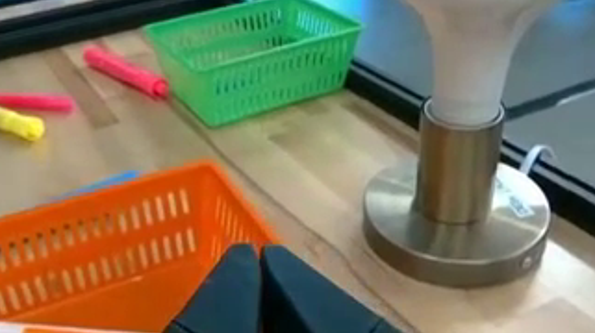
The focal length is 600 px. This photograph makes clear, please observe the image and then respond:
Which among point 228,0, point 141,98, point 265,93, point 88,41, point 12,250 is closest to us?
point 12,250

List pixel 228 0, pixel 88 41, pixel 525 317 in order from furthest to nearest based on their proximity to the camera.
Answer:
1. pixel 228 0
2. pixel 88 41
3. pixel 525 317

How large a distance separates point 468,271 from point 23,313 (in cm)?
22.8

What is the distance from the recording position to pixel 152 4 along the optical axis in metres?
0.67

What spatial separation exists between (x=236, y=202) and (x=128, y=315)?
81 mm

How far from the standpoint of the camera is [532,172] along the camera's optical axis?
15.14 inches

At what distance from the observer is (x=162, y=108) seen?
0.49m

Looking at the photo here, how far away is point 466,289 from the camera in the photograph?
0.32 m

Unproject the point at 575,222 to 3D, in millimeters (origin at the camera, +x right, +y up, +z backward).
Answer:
(156, -32, -367)

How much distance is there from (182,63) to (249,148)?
0.08m

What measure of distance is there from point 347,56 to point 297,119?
6.8 cm

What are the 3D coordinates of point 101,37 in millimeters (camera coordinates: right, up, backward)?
(-213, 140, -631)

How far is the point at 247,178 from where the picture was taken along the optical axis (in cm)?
41.3

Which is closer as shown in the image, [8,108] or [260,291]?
[260,291]

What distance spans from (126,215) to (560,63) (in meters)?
2.62

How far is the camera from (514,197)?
350 mm

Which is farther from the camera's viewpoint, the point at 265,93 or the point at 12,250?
the point at 265,93

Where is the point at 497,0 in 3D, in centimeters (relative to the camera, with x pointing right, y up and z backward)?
(7.7, 6.5, -24.9)

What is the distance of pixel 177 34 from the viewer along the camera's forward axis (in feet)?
1.68

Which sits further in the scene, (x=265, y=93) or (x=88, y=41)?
(x=88, y=41)

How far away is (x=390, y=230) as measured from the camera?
338mm

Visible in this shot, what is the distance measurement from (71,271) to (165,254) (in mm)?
51

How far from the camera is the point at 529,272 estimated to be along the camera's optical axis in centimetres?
33.4
